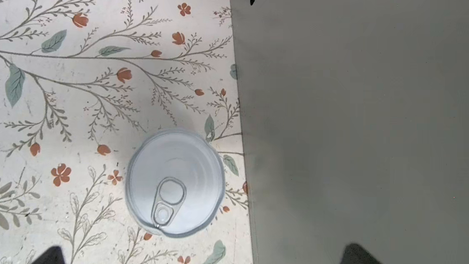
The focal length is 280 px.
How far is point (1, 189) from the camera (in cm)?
23.1
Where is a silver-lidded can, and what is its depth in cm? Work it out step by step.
Location: (176, 170)
Edge pixels: (128, 171), (223, 194)
Apparent size = √((223 - 128)² + (194 - 171)²) = 98 px
True size ≈ 7.3 cm
Depth = focal length × true size / apparent size = 280 × 7.3 / 98 = 20.9 cm
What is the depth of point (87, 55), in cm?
28.9
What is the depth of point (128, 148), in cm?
26.8
